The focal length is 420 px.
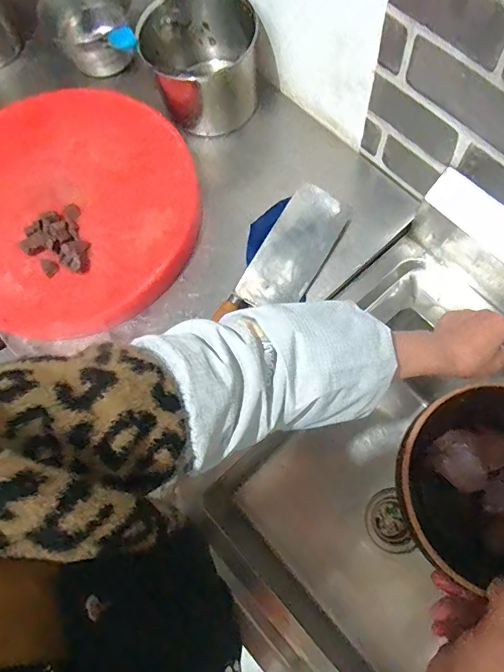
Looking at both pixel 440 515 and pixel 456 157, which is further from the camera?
pixel 456 157

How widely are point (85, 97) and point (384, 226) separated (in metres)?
0.504

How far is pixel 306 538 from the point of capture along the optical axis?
2.420 feet

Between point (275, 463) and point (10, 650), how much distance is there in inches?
24.64

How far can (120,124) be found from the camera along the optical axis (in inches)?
27.15

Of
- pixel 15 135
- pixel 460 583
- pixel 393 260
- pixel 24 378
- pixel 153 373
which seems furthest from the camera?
pixel 15 135

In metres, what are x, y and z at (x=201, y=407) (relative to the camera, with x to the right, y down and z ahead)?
(-0.031, 0.046, 0.263)

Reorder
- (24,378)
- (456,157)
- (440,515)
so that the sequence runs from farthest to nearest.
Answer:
(456,157), (440,515), (24,378)

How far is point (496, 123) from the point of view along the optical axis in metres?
0.474

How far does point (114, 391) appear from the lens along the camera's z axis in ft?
0.769

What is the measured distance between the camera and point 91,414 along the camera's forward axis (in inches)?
8.79

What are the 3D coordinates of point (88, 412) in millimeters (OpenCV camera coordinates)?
(-84, 41, 223)

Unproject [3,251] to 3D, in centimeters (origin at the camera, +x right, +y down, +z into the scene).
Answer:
(-35.9, -12.0, 64.9)

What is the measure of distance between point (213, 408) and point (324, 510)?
0.576 m

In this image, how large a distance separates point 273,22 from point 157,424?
25.36 inches

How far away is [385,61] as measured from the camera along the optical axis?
538 millimetres

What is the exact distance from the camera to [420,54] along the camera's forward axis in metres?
0.496

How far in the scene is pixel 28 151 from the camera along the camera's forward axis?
689 millimetres

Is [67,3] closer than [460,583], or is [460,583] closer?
[460,583]

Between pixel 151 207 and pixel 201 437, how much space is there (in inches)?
18.11

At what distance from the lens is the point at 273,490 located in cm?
75.3

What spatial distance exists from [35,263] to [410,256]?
0.539m

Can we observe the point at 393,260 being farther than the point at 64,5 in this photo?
No
